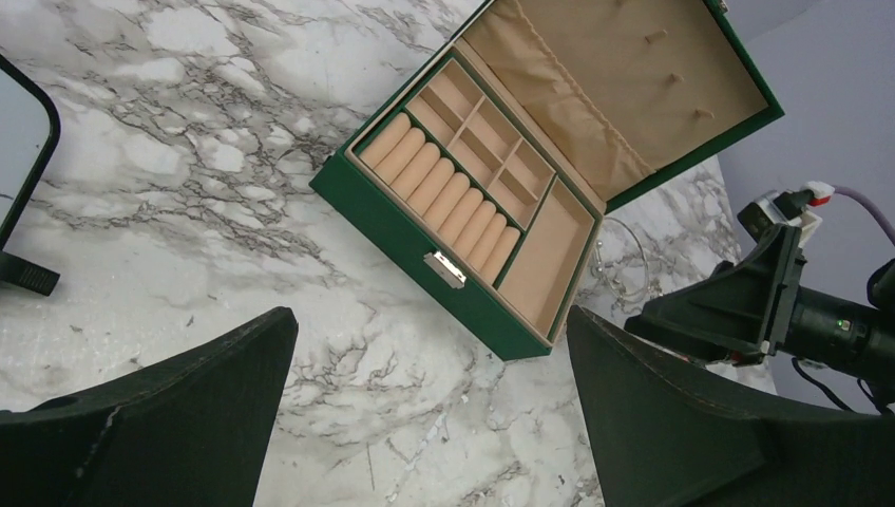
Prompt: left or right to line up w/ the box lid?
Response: From what I can see, right.

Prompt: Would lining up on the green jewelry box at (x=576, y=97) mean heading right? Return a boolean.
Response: True

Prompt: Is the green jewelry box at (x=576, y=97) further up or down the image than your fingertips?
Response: The green jewelry box at (x=576, y=97) is further up in the image.

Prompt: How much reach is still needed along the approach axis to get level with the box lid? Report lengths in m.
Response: 0.291 meters.

